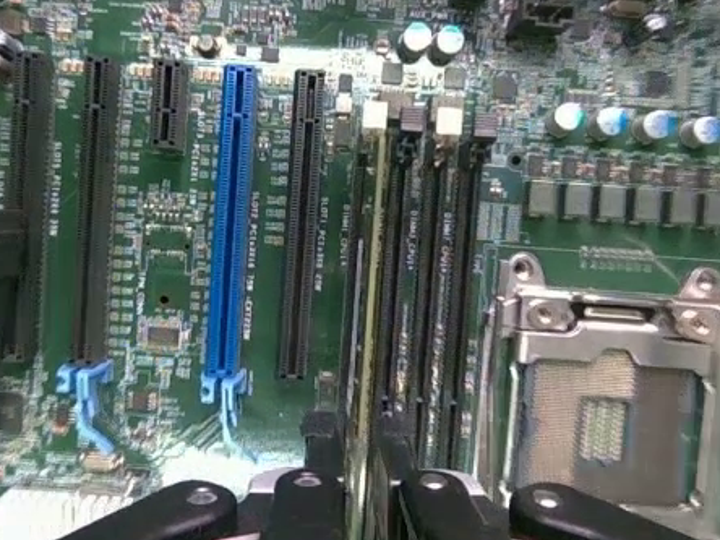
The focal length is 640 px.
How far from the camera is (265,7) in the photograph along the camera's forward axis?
7.40 inches

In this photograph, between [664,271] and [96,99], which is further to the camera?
[664,271]

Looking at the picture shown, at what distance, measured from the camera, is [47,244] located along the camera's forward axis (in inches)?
7.38

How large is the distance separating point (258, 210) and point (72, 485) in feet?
0.339

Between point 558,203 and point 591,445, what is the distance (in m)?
0.074

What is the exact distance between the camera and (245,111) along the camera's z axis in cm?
18.0

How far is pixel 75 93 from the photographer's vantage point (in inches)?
7.30

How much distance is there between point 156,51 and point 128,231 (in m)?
0.055

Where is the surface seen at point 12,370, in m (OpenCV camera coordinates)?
(-0.107, 0.031, 0.190)

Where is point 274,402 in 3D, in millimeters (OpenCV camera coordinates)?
(-26, 41, 196)

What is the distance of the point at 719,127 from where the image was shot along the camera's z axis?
19.8 cm

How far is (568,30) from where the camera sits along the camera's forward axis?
0.641 ft

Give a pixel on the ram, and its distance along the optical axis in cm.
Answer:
(368, 291), 19.3 cm

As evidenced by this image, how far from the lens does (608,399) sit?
0.658 ft

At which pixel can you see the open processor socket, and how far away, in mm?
(605,419), 201 mm

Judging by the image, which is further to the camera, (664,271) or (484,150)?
(664,271)

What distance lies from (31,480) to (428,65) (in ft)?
0.580

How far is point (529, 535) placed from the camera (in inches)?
3.94
